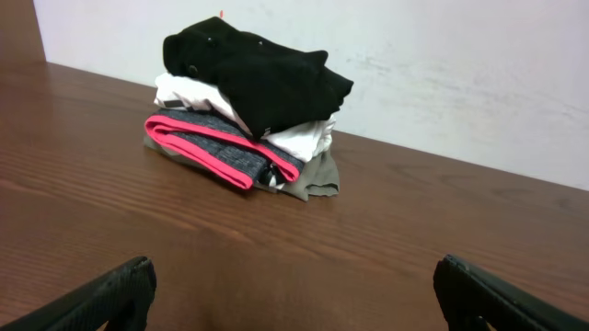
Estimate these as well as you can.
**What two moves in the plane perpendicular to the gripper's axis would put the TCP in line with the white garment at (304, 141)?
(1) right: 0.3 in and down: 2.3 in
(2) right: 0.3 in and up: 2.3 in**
(1)

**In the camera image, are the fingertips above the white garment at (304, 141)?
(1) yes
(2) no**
(2)

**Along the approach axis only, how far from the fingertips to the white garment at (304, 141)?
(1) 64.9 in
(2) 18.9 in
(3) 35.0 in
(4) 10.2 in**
(4)

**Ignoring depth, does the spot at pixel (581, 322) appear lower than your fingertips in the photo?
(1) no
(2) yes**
(2)

